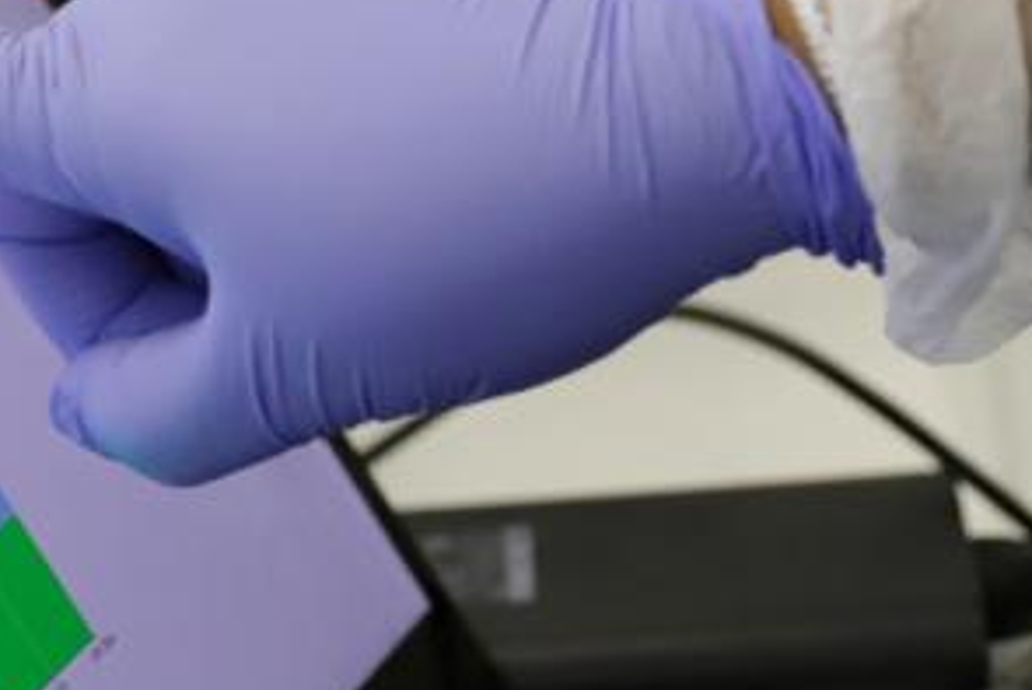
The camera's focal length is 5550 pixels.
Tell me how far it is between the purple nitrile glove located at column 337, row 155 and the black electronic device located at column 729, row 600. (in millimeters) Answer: 236mm
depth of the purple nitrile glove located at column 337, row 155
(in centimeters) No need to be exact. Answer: 82cm
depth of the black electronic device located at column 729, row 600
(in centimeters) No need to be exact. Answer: 102cm
